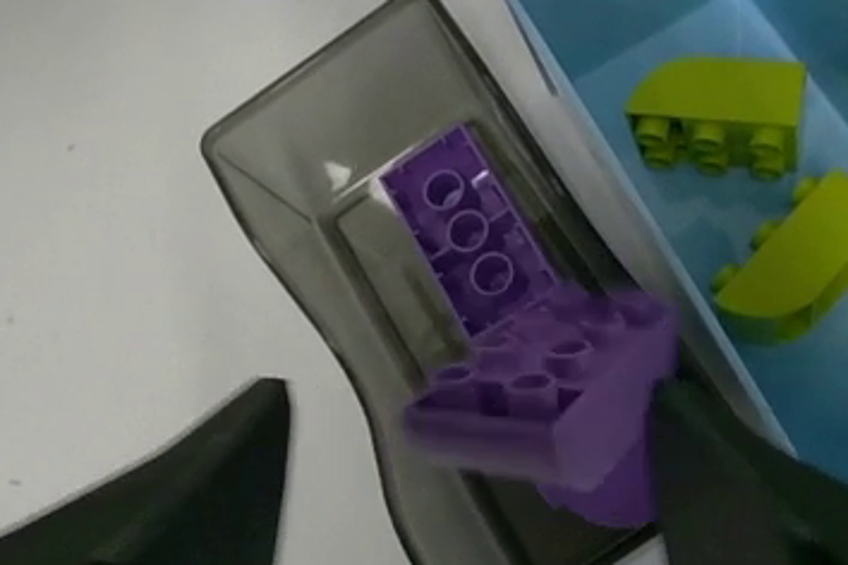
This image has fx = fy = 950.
Operator: Turning the image 90 degrees counterclockwise, in which half would the lime green lego at (712, 111) land, bottom or top?
Robot: Top.
Operator: Measuring the gap starting at the gripper and ending at the lime green lego at (712, 111), which direction would the ruler point, from the camera's view, left or right?
Robot: Right.
Operator: Discarding the one that sits higher in the picture, which of the lime green lego at (712, 111) or the purple block at (473, 235) is kept?
Robot: The purple block.
Operator: Sliding a ruler held flat across the picture from its bottom edge upward, which of the lime green lego at (712, 111) or the purple block at (473, 235) does the ruler reach first?
Robot: The purple block.
